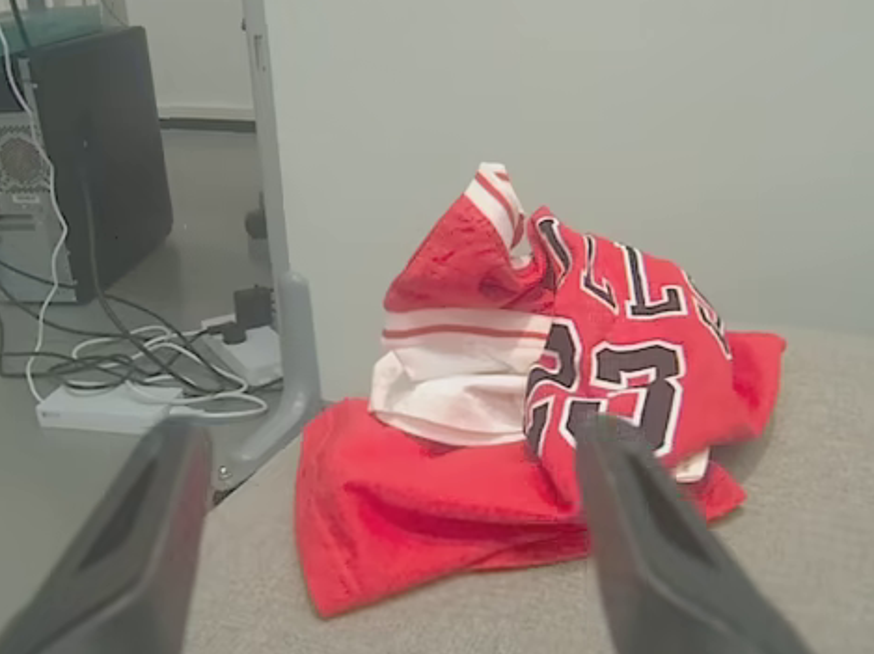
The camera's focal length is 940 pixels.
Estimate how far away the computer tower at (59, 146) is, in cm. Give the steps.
True size ≈ 45.2 cm
Edge pixels: (40, 47), (89, 299)
Size in pixels = sqrt((89 - 40)^2 + (299 - 47)^2) = 257 px
Depth = focal length * true size / size in pixels = 940 * 45.2 / 257 = 165.3 cm
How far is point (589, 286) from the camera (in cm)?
40.2
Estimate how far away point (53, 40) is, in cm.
158.5
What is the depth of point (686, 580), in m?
0.07
